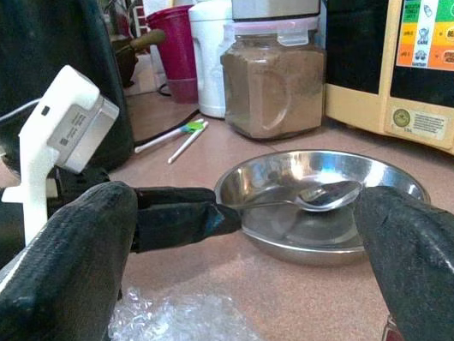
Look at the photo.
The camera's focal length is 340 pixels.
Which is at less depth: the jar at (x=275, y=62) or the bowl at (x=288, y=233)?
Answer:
The bowl.
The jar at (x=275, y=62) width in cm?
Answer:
Roughly 13.2 cm.
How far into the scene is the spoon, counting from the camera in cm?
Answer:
Roughly 29.0 cm.
